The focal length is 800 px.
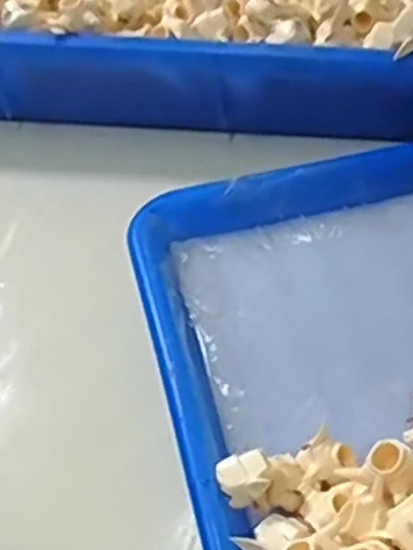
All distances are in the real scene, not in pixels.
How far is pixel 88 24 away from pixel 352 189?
162 millimetres

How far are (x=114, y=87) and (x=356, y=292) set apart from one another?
0.183 meters

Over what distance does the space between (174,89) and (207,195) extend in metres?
0.080

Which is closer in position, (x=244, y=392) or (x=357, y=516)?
(x=357, y=516)

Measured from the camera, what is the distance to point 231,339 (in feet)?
1.231

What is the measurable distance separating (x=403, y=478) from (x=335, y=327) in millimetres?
108

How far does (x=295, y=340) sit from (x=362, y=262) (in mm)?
59

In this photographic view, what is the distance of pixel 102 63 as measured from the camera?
1.487 ft

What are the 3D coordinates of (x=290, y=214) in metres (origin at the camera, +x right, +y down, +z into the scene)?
(0.045, -0.031, 0.423)

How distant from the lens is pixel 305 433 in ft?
1.105

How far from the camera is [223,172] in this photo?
470 millimetres

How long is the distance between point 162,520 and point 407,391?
119 millimetres

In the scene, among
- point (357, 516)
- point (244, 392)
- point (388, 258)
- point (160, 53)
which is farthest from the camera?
point (160, 53)

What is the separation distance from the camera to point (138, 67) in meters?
0.454

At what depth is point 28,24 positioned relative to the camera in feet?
1.505

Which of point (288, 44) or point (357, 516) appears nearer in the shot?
point (357, 516)

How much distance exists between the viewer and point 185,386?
0.339 meters

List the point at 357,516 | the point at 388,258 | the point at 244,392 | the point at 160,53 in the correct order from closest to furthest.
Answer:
the point at 357,516, the point at 244,392, the point at 388,258, the point at 160,53

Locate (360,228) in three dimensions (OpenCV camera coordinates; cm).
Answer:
(8.0, -2.4, 41.7)

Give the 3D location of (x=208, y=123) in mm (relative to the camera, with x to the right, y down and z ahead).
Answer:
(2, -85, 474)

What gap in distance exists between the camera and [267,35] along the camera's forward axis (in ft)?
1.450

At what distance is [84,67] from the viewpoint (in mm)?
457
